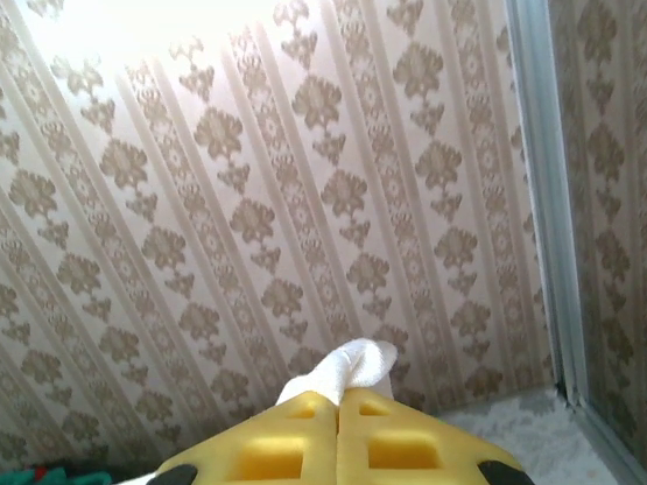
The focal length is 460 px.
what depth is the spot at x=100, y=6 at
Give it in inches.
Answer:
The spot at x=100, y=6 sits about 21.9 in away.
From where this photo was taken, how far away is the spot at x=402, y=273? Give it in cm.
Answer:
71.3 cm, roughly.
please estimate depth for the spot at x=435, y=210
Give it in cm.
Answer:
It's roughly 67.5 cm from the lens.
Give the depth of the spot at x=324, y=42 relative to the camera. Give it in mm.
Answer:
About 582 mm from the camera.
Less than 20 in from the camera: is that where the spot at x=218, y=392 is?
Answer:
no
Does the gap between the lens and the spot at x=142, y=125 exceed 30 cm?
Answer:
yes
